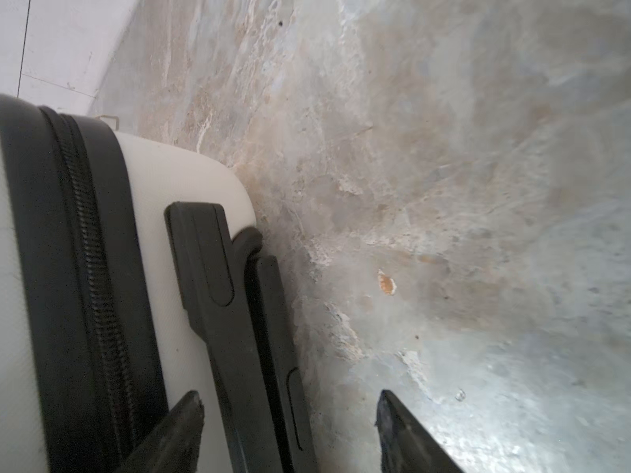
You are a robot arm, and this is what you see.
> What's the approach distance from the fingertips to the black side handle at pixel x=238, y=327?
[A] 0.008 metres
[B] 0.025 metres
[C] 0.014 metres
[B] 0.025 metres
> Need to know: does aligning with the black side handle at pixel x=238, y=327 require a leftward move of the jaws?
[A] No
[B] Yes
[B] Yes
